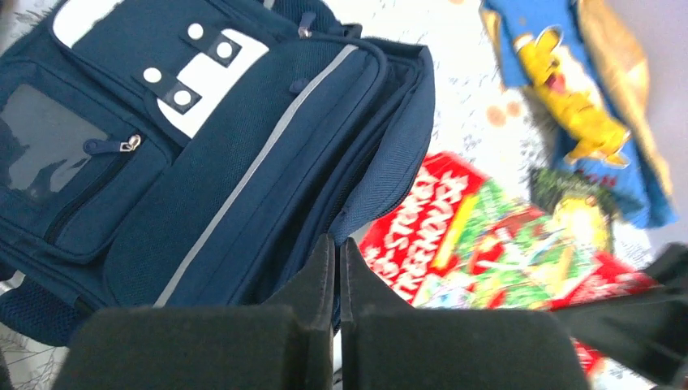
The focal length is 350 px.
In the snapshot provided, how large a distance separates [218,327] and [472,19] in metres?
0.643

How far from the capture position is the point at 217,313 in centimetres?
3.3

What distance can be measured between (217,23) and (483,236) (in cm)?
31.4

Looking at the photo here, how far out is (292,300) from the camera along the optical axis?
8.0cm

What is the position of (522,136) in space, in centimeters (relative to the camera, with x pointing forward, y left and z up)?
(54.7, -27.8, 9.8)

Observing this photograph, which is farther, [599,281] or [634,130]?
[634,130]

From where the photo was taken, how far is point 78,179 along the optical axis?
0.288 metres

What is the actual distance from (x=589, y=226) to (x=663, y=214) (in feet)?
0.414

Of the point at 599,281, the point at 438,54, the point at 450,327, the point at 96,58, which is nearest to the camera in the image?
the point at 450,327

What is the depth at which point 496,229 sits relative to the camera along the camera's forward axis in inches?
10.45

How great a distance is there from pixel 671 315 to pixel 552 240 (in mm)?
88

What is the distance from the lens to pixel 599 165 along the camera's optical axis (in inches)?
20.66

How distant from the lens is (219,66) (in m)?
0.327

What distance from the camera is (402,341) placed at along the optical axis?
0.032m

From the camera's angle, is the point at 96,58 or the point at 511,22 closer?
the point at 96,58

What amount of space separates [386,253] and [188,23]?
0.284m

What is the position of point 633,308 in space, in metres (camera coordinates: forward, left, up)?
(0.242, -0.202, -0.077)

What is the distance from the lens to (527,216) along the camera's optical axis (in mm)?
263

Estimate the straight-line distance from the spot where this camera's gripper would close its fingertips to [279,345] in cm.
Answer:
11.6

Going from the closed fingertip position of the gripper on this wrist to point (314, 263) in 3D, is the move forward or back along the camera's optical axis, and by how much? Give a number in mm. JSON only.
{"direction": "back", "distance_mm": 41}

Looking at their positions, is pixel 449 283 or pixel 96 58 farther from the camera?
pixel 96 58

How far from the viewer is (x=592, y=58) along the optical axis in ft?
1.922

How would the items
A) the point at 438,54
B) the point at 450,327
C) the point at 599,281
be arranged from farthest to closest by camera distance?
the point at 438,54
the point at 599,281
the point at 450,327

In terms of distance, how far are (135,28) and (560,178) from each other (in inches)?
22.82

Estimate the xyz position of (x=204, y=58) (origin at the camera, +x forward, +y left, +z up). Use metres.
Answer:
(0.327, 0.134, 0.132)

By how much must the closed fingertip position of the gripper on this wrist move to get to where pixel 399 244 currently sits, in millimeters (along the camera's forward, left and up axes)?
(123, -44, -16)

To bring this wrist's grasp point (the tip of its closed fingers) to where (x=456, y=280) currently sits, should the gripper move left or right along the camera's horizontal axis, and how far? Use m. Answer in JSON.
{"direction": "right", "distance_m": 0.086}
